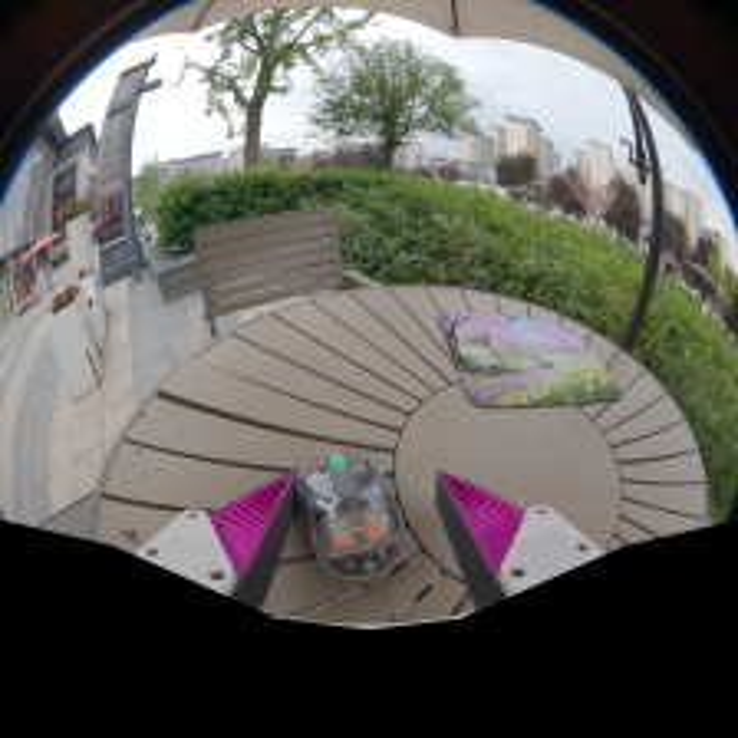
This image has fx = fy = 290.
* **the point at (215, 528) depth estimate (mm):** 86
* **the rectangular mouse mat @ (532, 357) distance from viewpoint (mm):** 362
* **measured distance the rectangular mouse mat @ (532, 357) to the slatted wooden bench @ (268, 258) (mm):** 811
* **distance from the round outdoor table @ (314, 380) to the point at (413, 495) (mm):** 165
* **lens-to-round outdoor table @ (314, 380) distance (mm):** 312
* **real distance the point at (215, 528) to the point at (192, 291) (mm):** 3076
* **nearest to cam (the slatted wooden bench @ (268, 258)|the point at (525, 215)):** slatted wooden bench @ (268, 258)
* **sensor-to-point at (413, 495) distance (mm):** 206
